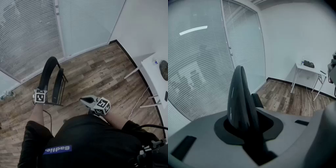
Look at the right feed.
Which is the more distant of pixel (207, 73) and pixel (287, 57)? pixel (287, 57)
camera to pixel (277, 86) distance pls around 1.7 m
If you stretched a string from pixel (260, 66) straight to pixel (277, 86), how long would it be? around 0.9 m
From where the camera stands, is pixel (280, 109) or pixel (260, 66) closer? pixel (280, 109)
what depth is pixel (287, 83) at around 1.7 m
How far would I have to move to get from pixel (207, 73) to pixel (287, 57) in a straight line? around 2.0 m
